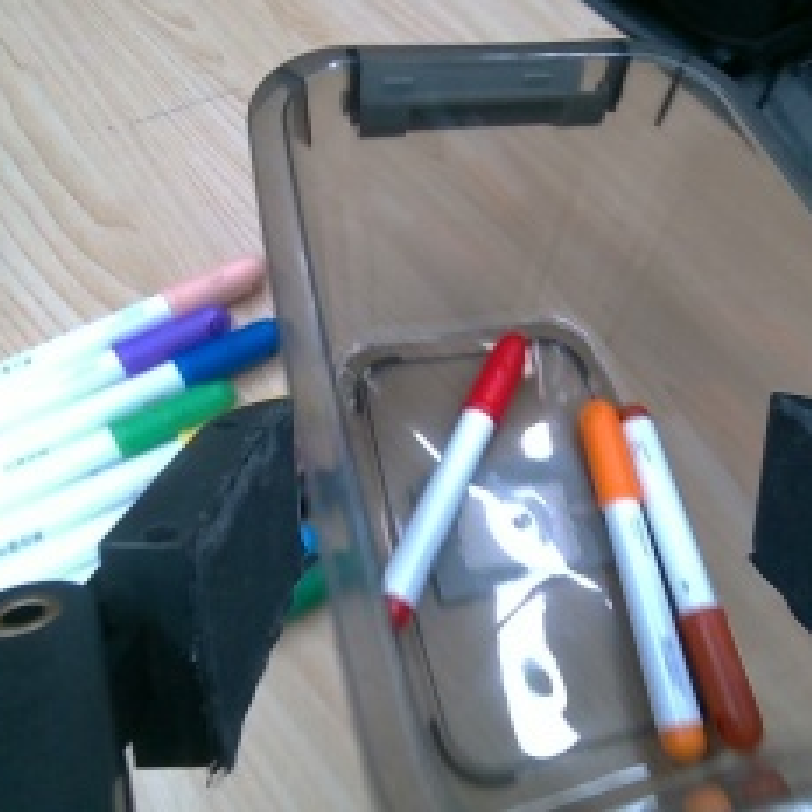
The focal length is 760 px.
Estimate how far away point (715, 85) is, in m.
0.26
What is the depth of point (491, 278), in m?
0.33
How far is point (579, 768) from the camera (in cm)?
25.2
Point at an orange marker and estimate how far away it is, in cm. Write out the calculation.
Position in the image: (610, 470)
Edges: (592, 405), (689, 759)
Span in pixels = sqrt((689 - 592)**2 + (759 - 405)**2) = 367 px
True span ~ 13.1 cm
Depth = focal length * true span / span in pixels = 760 * 13.1 / 367 = 27.1 cm
